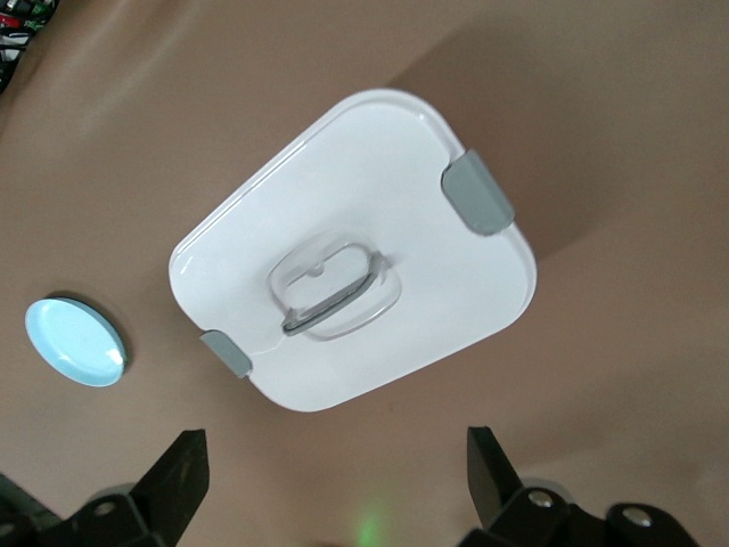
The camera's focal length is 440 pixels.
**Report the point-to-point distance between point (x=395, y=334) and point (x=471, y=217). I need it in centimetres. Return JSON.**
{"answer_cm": 13.4}

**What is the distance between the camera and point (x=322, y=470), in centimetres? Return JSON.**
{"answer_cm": 72.3}

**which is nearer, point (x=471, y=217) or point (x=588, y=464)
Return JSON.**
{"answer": "point (x=471, y=217)"}

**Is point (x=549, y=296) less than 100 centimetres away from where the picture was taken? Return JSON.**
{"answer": true}

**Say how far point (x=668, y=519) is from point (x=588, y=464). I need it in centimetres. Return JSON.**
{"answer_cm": 60.2}

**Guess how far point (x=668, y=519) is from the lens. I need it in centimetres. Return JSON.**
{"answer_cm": 9.6}

